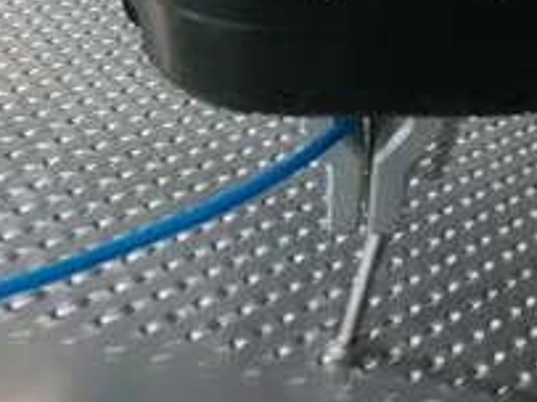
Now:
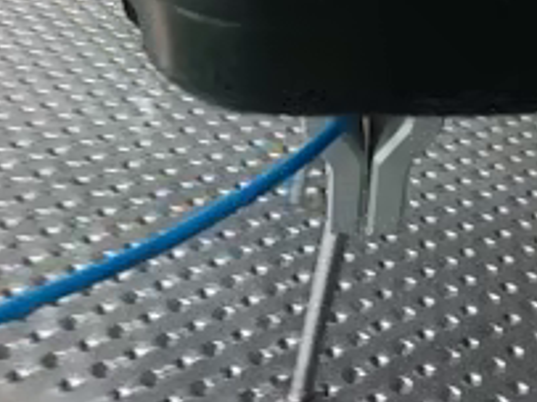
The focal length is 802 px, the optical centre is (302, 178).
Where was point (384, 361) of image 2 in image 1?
[415, 310]
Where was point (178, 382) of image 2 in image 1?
[240, 327]
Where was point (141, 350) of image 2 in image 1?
[204, 301]
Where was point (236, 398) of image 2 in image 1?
[292, 340]
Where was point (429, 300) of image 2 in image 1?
[450, 258]
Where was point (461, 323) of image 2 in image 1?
[480, 278]
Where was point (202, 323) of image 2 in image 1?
[255, 278]
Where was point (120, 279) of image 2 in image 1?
[179, 240]
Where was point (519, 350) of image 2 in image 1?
[531, 300]
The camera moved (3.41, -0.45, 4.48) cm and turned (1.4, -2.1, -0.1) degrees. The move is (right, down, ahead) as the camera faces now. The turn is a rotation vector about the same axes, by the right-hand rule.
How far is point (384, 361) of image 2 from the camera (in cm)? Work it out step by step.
Same point in image 1: (415, 310)
Lens distortion: small
Without the rotation = (415, 310) rotated by (-1.4, 2.1, 0.1) degrees = (445, 331)
Disparity in x = 445 - 384 = 61 px
Pixels from centre = 445 - 302 = 143 px
Depth = (focal length · move right - pixels from centre · move ahead) / disparity = (802 · 3.41 - 143 · 4.48) / 61 = (2734.82 - 640.64) / 61 = 2094.18 / 61 = 34.3 cm
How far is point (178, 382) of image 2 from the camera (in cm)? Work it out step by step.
Same point in image 1: (240, 327)
Lens distortion: small
Without the rotation = (240, 327) rotated by (-1.4, 2.1, 0.1) degrees = (269, 347)
Disparity in x = 269 - 178 = 91 px
Pixels from centre = 269 - 302 = -33 px
Depth = (focal length · move right - pixels from centre · move ahead) / disparity = (802 · 3.41 - (-33) · 4.48) / 91 = (2734.82 - (-147.84)) / 91 = 2882.66 / 91 = 31.7 cm
